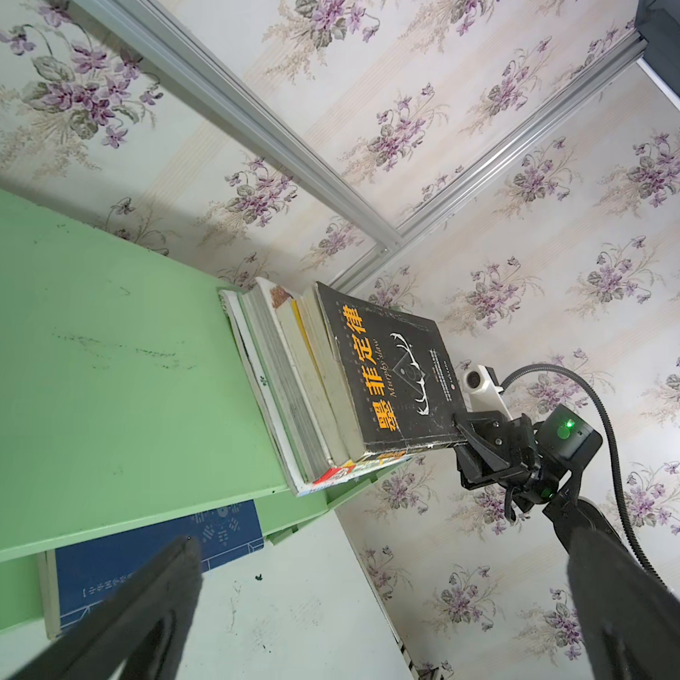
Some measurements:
The distance separating the navy book near (x=84, y=570) from the fingertips is 29.3 centimetres.
